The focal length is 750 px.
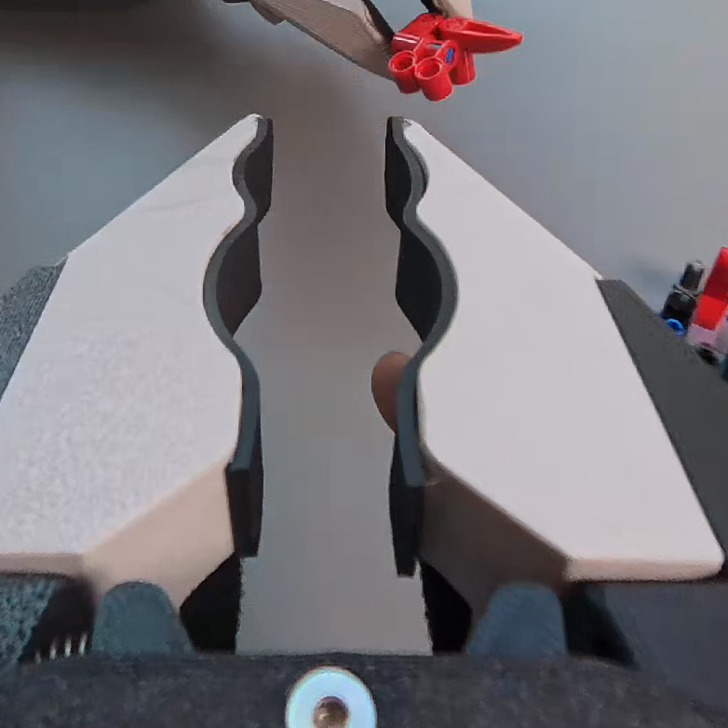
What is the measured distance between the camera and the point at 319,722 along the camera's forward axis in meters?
0.059

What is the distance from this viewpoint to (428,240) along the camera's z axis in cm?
10.0

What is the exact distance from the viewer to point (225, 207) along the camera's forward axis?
103 millimetres

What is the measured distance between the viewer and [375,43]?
182 millimetres

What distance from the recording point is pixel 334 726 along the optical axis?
0.061 meters

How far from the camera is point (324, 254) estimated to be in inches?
9.56

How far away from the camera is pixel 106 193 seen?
25.9cm
